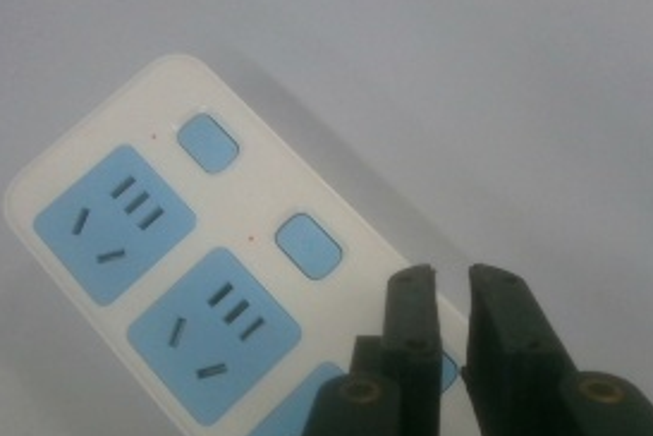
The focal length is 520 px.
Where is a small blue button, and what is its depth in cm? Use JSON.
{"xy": [206, 142], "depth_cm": 14.4}
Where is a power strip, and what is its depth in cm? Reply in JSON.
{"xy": [221, 267], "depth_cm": 13.6}
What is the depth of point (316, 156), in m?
0.173
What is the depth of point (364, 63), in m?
0.179
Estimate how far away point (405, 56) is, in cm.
18.0
